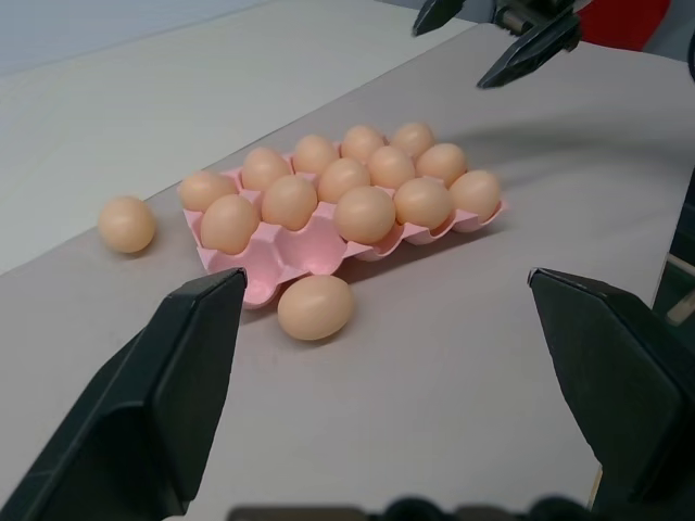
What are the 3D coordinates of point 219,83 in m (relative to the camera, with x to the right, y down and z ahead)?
(-0.168, -0.239, 0.562)

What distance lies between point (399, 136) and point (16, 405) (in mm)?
332

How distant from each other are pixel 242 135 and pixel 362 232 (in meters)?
0.246

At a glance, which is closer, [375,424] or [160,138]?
[375,424]

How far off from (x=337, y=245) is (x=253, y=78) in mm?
383

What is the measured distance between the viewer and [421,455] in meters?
0.212

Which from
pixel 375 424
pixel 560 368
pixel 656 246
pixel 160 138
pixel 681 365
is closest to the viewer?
pixel 681 365

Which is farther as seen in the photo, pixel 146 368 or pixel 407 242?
pixel 407 242

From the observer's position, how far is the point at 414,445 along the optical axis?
0.216 meters

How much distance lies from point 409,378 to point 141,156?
344 mm

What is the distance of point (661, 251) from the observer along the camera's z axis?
32.5 cm

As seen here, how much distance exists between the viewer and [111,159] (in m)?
0.418

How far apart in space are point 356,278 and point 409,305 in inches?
1.72

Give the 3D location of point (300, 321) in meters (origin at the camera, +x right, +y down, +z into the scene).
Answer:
(-0.027, 0.034, 0.247)

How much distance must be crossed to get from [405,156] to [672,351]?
0.288 m

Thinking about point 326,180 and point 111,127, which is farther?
point 111,127

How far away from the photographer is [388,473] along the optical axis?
0.674 ft

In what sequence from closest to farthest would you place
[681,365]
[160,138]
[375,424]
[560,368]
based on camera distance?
[681,365]
[560,368]
[375,424]
[160,138]

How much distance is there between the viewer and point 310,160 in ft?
1.124

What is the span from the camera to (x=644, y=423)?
0.065 metres

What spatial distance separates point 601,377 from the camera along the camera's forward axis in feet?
0.249

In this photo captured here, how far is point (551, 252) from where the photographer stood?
323 mm

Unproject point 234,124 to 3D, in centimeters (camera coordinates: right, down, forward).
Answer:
(-12.6, -15.5, 47.5)
